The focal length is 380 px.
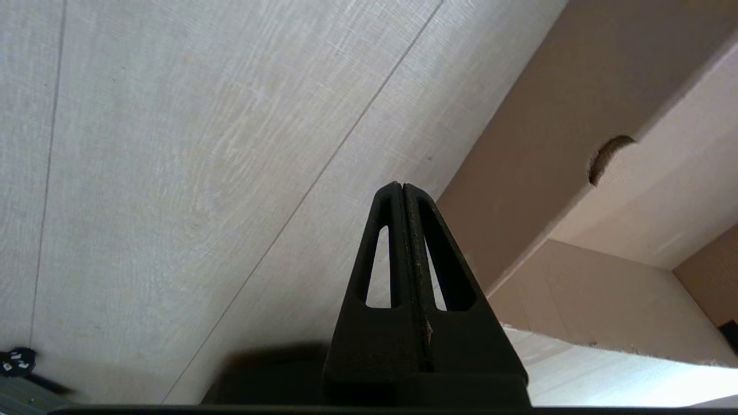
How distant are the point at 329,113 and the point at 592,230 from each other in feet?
1.001

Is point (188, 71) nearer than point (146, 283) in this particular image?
Yes

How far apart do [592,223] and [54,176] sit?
1.701 ft

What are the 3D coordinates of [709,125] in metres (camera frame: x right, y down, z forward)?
(0.293, -0.072, 0.316)

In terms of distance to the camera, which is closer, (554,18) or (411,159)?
(554,18)

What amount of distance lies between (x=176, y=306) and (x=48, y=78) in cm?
28.7

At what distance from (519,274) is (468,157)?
12.1 centimetres

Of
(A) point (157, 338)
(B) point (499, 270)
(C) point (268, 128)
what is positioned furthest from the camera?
(A) point (157, 338)

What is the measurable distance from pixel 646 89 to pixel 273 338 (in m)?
0.489

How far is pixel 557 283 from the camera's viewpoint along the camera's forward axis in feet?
1.178

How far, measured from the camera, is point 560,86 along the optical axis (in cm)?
23.8

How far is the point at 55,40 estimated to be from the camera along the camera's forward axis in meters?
0.257

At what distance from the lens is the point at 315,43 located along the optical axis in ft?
0.862

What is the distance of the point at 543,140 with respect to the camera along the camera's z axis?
24.0cm

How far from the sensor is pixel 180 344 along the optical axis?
52.1cm

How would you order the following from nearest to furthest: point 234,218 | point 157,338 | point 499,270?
point 499,270 → point 234,218 → point 157,338

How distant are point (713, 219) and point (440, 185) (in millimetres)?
302

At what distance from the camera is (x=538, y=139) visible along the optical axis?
24.6 cm

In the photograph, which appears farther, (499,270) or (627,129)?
(499,270)

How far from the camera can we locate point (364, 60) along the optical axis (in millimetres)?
272

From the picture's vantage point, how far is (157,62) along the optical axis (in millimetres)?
268

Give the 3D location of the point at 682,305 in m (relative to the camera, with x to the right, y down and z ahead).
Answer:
(0.343, 0.104, 0.400)

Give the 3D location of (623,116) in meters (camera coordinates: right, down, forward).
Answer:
(0.130, -0.048, 0.188)
